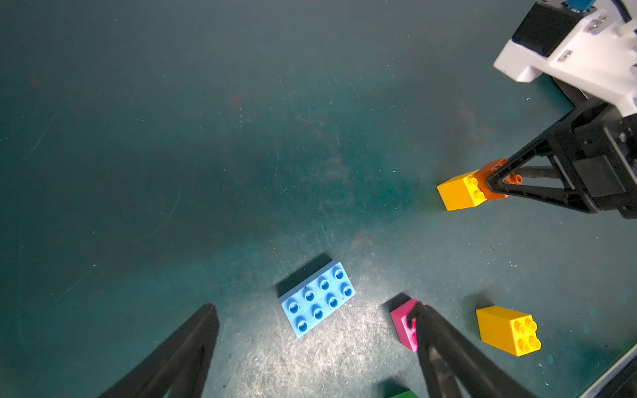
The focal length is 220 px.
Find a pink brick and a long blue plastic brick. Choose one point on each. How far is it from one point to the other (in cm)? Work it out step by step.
Pink brick: pixel (405, 332), depth ≈ 21.3 cm
Long blue plastic brick: pixel (323, 292), depth ≈ 19.5 cm
Gap in the image plane ≈ 9.0 cm
Depth gap = 21.3 − 19.5 = 1.8 cm
Distance = √(gap in the image plane² + depth gap²) = √(9.0² + 1.8²) = 9.2 cm
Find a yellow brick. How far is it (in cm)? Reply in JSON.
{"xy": [507, 326], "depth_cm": 22.7}
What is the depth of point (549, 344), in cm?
28.1
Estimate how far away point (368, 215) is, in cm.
24.2
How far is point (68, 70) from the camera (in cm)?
19.1
